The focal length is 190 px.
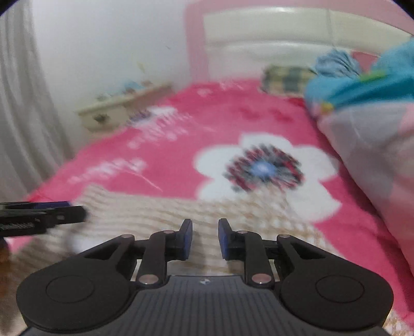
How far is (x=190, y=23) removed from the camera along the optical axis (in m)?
0.793

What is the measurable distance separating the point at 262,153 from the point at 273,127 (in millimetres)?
120

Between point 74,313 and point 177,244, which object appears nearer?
point 74,313

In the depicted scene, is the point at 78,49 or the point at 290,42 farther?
the point at 78,49

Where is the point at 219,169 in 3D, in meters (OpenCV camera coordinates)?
(0.021, -0.010, 0.305)

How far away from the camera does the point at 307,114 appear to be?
1.396 feet

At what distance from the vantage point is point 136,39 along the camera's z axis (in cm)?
94.7

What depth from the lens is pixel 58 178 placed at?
1.204 feet

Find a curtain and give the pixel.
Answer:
(24, 117)

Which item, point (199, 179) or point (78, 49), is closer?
point (199, 179)

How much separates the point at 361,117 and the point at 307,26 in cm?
78.4

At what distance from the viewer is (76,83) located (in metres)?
0.971

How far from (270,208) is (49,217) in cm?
21.1

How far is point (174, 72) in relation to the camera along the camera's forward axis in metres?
1.043

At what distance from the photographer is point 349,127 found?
184mm

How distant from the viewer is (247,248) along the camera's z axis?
0.078 m

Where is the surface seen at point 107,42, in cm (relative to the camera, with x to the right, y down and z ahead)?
(-65.0, -88.3, 92.4)

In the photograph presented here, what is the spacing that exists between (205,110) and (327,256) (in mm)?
560
